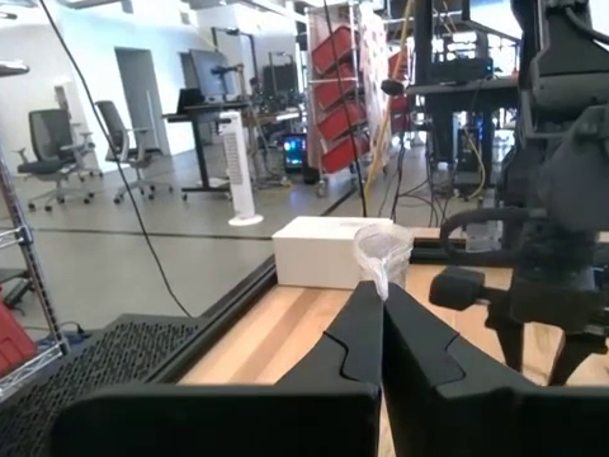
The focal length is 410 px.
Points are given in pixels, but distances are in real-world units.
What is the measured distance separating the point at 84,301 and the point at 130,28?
3.717 metres

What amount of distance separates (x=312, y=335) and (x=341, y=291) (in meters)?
0.113

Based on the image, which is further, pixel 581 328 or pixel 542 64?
pixel 542 64

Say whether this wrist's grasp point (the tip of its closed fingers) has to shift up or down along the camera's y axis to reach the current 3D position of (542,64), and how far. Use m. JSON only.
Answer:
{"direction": "up", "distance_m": 0.154}

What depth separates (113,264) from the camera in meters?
2.891

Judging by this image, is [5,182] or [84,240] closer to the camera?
[5,182]

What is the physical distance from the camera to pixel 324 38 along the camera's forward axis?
3489 mm

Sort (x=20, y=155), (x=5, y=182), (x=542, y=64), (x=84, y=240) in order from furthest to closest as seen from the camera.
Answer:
(x=20, y=155) → (x=84, y=240) → (x=5, y=182) → (x=542, y=64)

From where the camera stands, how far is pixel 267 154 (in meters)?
4.406

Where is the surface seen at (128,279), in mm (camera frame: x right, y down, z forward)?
(-1069, 316, 2616)

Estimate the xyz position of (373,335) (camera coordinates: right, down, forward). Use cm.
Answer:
(1.3, 1.9, 7.3)

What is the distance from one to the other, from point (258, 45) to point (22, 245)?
4.093 metres

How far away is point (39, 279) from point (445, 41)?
1.176 m

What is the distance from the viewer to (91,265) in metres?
2.911

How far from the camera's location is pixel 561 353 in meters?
0.299

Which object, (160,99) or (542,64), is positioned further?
(160,99)

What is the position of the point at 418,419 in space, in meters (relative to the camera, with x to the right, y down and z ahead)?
(0.019, 0.032, 0.068)

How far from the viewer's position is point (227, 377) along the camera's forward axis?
439 millimetres

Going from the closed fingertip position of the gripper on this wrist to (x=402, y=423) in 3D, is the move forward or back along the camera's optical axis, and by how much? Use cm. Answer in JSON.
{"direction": "back", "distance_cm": 3.1}

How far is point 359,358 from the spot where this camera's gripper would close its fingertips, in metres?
0.045

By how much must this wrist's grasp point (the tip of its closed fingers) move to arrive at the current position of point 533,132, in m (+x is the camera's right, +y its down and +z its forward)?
(0.154, -0.093, 0.189)

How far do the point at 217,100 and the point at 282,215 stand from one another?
4.207ft

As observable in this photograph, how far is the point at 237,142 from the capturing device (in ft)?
10.837

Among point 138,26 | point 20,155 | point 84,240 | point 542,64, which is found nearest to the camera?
point 542,64

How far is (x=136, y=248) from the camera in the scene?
3198mm

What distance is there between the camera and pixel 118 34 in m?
4.841

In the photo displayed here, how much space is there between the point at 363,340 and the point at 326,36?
379.7 cm
